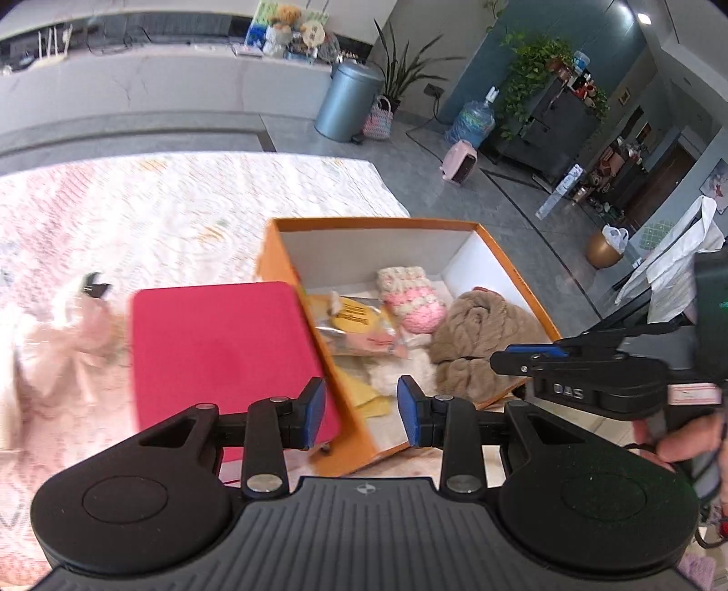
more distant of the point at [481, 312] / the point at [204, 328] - The point at [481, 312].
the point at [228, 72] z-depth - 1.23 meters.
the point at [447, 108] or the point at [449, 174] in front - The point at [449, 174].
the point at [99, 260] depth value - 0.30 meters.
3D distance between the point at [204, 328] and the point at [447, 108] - 2.64 meters.
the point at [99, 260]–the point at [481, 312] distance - 0.45 meters.
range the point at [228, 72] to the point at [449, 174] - 1.31 meters.
